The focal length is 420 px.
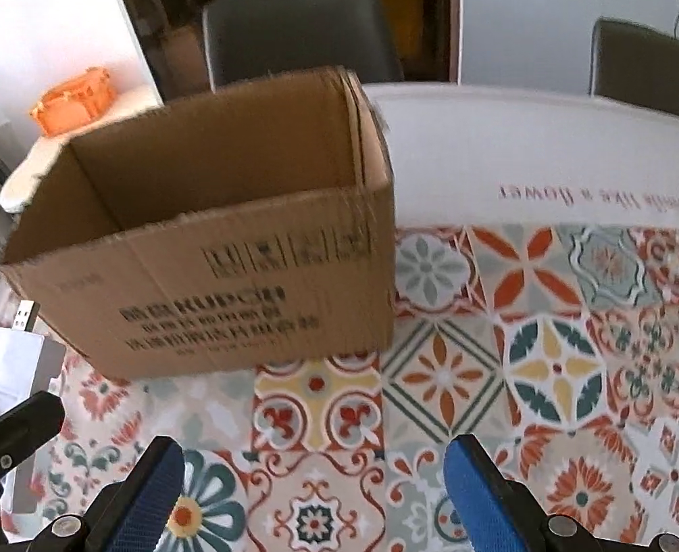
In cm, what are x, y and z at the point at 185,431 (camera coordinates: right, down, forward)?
(-11.3, 11.1, 27.4)

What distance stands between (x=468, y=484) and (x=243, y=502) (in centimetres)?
20.0

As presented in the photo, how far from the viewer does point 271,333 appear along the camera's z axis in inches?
10.28

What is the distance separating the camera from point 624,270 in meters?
0.33

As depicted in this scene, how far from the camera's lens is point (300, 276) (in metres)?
0.22

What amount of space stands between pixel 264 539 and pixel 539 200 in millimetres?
392

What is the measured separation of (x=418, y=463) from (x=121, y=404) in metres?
0.23

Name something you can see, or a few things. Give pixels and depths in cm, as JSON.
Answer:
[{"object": "patterned tablecloth", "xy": [544, 354], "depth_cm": 28.7}]

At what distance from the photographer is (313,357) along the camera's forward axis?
29.3 centimetres

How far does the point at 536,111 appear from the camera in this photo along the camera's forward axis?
507 millimetres

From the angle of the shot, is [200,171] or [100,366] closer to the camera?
[100,366]

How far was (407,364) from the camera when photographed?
11.55 inches

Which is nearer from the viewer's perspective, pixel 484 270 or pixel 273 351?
pixel 273 351

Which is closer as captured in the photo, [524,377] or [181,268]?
[181,268]

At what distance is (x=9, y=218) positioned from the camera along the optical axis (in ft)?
3.87

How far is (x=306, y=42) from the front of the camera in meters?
0.77

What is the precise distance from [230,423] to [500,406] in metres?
0.19

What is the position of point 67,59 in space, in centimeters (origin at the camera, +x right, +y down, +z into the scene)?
(-101.9, -88.8, 120.6)
